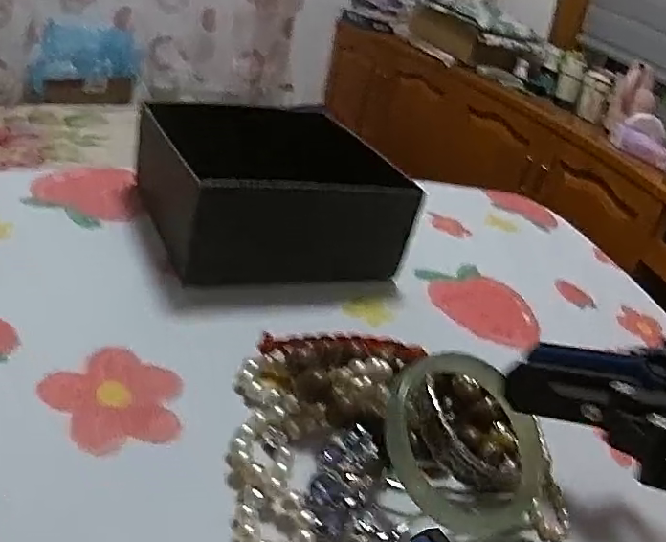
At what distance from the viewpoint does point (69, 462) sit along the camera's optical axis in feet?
0.580

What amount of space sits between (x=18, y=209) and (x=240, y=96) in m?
2.030

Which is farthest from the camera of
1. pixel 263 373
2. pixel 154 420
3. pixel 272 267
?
pixel 272 267

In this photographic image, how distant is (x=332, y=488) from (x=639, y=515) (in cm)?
16.6

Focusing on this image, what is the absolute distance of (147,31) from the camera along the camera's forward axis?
1968 millimetres

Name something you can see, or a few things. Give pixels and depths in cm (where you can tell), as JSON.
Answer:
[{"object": "blue bag", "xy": [83, 53], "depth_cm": 183.5}, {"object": "bangle", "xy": [461, 450]}, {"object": "wooden cabinet", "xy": [547, 153], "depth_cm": 152.7}]

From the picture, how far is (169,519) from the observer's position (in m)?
0.171

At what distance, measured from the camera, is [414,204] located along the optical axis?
1.036 feet

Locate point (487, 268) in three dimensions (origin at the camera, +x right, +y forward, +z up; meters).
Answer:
(0.108, 0.401, 0.004)

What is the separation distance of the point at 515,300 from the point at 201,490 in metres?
0.257

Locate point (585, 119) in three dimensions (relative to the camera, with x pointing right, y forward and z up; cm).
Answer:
(81.2, 169.6, 48.9)

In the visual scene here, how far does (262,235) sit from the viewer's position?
28.2 centimetres

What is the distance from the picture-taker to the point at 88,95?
1.745 m

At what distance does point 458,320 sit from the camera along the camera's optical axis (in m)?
0.330

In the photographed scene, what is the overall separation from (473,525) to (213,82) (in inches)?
85.79

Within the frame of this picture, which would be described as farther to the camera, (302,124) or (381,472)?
(302,124)

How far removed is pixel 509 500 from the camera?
20.8 centimetres

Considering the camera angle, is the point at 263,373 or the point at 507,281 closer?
the point at 263,373
